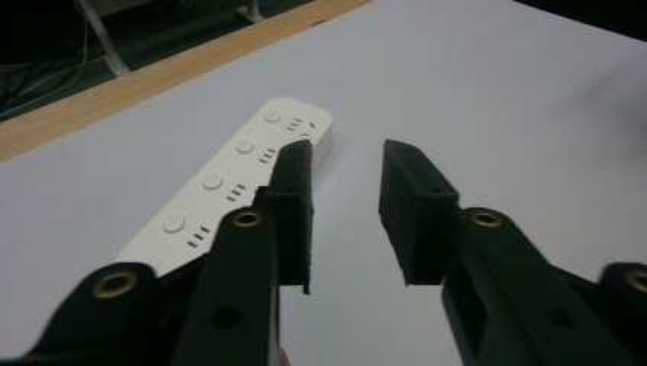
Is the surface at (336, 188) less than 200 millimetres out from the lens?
No.

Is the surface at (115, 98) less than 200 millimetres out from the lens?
No.

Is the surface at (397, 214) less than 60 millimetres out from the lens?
No.

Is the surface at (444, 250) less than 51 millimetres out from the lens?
No.

